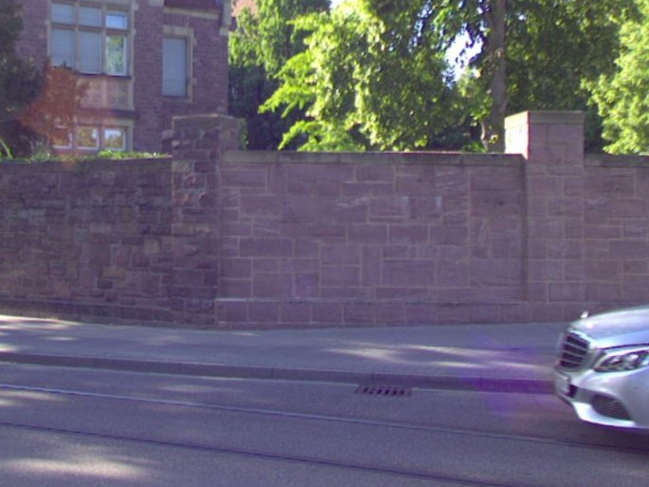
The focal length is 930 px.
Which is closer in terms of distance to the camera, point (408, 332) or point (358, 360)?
point (358, 360)

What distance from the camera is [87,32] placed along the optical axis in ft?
115

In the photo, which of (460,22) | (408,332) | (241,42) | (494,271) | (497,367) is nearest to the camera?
(497,367)

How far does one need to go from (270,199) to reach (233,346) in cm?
227

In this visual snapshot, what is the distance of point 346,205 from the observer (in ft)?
40.7

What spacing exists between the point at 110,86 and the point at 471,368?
28.8 meters

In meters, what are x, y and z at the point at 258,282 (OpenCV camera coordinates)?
(-0.87, 0.49, 12.22)

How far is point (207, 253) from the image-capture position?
12.2m

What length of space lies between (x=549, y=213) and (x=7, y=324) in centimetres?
755

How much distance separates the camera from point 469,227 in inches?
501

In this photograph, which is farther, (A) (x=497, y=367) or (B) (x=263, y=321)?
(B) (x=263, y=321)

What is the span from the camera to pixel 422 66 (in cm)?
2401

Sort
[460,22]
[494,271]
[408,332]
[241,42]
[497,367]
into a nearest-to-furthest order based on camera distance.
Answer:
1. [497,367]
2. [408,332]
3. [494,271]
4. [460,22]
5. [241,42]

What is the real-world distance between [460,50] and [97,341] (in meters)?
12.3

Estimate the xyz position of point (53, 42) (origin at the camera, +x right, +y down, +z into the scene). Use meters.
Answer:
(-10.37, -7.49, 34.58)

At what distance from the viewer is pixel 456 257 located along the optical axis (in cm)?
1269

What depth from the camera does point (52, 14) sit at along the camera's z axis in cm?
3452

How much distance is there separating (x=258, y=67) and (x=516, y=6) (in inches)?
2068

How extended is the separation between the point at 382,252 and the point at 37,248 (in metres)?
5.08

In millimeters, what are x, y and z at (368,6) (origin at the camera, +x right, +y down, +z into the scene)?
(807, -4439, 18206)

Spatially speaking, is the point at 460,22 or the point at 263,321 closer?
the point at 263,321

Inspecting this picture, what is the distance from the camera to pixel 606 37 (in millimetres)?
20885

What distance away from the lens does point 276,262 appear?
1227 centimetres
